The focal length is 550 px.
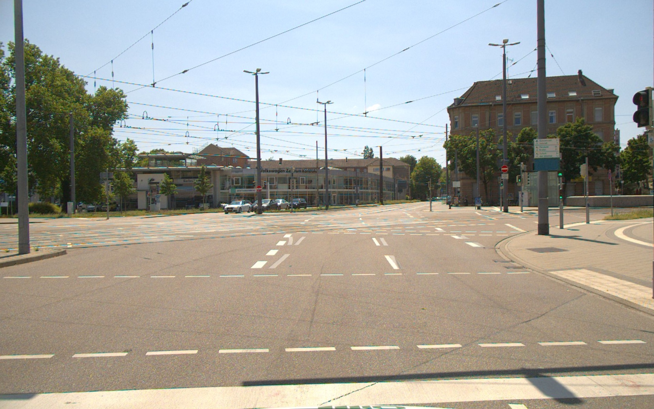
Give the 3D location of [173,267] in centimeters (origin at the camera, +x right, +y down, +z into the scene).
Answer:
(-373, 149, 1290)

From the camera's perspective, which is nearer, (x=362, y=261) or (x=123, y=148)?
(x=362, y=261)

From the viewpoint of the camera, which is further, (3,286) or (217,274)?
(217,274)

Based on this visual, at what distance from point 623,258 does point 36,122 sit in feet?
236

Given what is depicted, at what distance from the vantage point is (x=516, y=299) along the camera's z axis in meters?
8.80

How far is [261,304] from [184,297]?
4.66 feet

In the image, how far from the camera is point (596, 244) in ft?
56.0

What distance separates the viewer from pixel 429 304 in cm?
831

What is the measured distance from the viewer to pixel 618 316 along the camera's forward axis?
7490mm

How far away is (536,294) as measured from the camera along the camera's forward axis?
30.7 feet

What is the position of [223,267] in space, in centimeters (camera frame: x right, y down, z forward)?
(-257, 148, 1301)

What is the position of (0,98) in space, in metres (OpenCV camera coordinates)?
(-35.80, -10.56, 59.34)

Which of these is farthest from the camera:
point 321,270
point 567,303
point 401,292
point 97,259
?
point 97,259

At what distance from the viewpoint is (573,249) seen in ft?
53.5

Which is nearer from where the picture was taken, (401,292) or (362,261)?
(401,292)

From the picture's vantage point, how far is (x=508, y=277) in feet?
37.1

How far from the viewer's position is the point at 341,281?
1067cm

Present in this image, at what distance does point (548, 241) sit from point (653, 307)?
36.6ft

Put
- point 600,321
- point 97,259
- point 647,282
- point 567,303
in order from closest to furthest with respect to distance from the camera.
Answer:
point 600,321, point 567,303, point 647,282, point 97,259

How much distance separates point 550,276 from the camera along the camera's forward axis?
11604 millimetres

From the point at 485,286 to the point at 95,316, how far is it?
655cm

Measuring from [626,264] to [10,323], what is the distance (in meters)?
12.2

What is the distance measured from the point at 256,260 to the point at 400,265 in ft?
12.4
